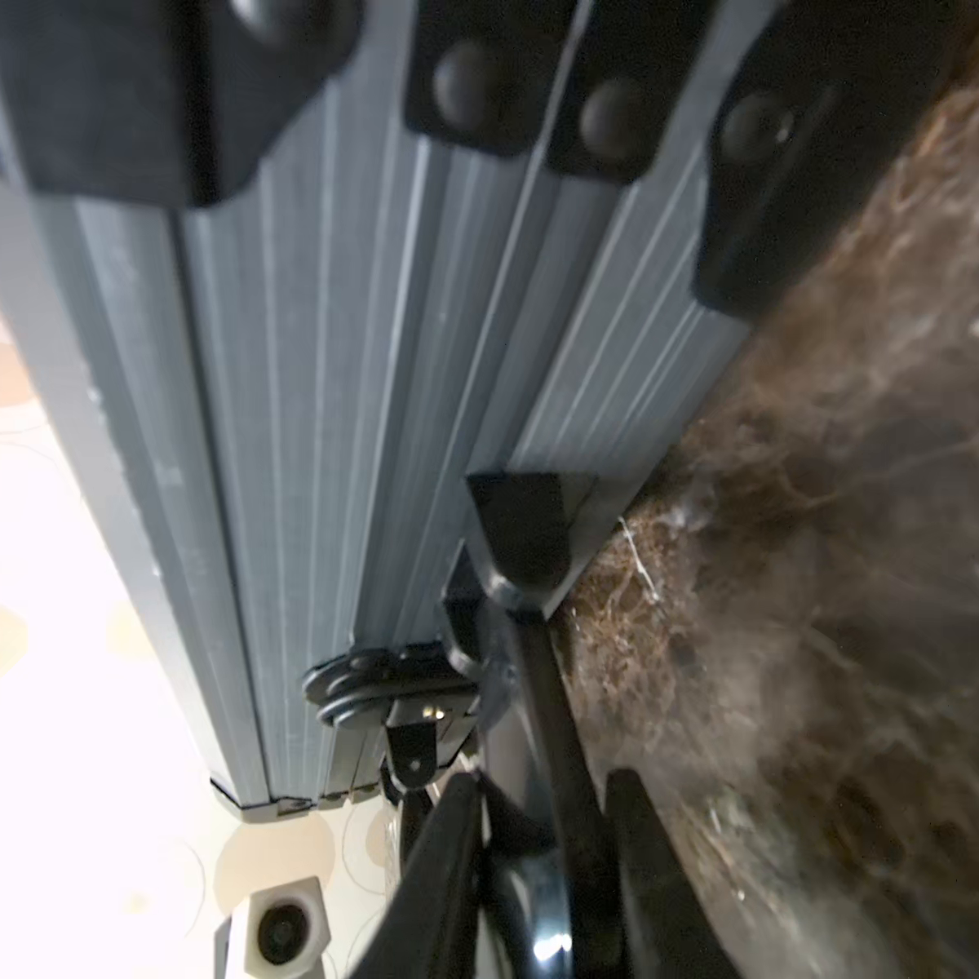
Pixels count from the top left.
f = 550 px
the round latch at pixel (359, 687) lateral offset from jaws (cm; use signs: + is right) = -4.2
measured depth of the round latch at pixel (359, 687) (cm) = 12.3
